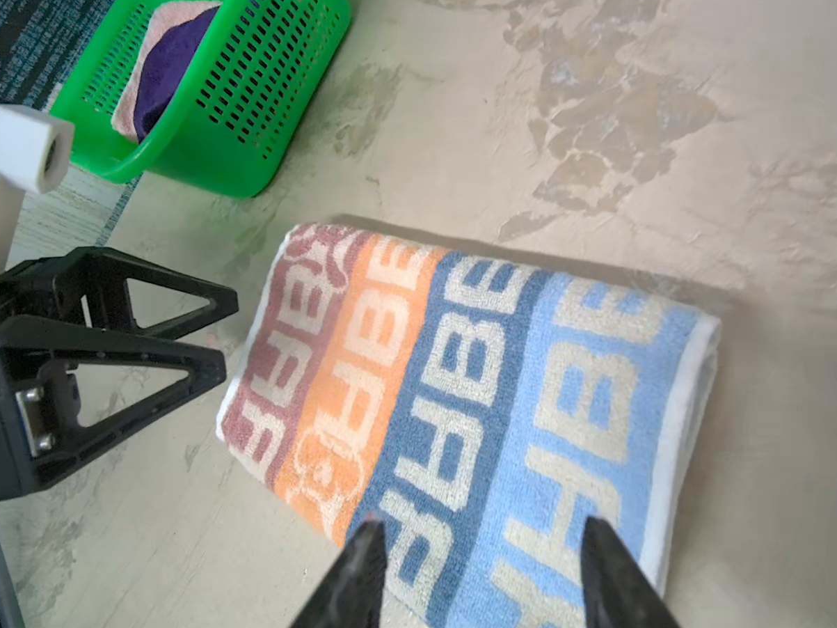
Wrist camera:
Q: in the gripper's frame, how should the end effector translate to align with the green basket @ <237, 122>, in centimeters? Round it. Use signs: + is left and up. 18, 3
Estimate the distance from the fingertips to the towel @ <465, 397>. Give it in centimeters. Round it. 12
The green basket @ <237, 122> — how far ahead of the fingertips along the approach axis, in centimeters? Round it. 31
